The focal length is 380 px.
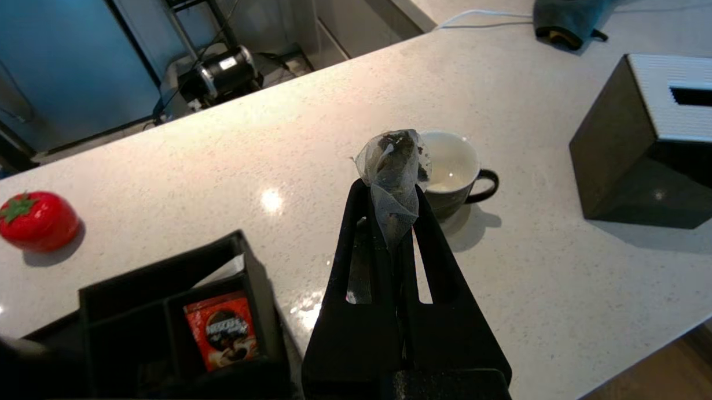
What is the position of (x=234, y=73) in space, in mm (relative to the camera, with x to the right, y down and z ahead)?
(-424, -445, 1331)

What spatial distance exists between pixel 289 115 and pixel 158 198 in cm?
23.3

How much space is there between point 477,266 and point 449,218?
0.073 metres

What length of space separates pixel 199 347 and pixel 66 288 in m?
0.223

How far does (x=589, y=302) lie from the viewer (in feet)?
1.399

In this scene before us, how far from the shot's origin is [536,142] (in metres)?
0.561

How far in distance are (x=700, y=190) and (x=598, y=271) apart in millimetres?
133

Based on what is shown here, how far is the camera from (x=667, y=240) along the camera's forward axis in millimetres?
465

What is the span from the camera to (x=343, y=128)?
1.937 ft

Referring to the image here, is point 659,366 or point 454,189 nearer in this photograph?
point 454,189

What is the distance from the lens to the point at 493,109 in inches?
23.67

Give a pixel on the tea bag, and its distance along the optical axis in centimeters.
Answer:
[394,167], 11.8 centimeters

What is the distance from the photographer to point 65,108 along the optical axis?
1484 millimetres

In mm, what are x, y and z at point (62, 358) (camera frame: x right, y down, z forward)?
(-286, 155, 362)

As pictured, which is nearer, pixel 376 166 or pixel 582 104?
pixel 376 166

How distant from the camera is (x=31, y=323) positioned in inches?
17.06

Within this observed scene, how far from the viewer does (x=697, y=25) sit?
0.727 meters

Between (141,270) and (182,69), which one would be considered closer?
(141,270)
